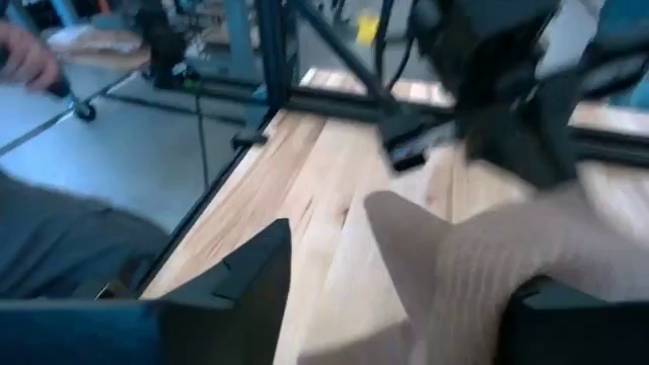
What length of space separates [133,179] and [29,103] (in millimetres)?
1198

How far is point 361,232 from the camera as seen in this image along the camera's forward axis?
1.346 feet

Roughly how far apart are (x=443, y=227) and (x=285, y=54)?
0.527 metres

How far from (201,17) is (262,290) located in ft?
6.698

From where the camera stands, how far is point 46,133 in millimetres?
1861

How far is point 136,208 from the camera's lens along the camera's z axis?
145.3 cm

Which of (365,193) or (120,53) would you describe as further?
(120,53)

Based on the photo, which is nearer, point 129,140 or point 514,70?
point 514,70

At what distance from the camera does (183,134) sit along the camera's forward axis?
184.3cm

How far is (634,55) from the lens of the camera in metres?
0.207

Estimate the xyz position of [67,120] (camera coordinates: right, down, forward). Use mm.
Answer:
(-1543, -358, 1952)

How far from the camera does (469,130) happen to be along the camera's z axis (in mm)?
228

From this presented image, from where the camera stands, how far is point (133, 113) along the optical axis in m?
1.996

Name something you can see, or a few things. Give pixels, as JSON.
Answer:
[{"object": "strip", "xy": [466, 265]}]

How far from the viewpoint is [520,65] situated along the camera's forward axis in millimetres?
211

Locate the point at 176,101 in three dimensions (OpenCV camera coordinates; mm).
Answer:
(-939, -498, 2090)

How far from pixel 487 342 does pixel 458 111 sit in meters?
0.190

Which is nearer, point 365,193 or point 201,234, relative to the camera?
point 201,234
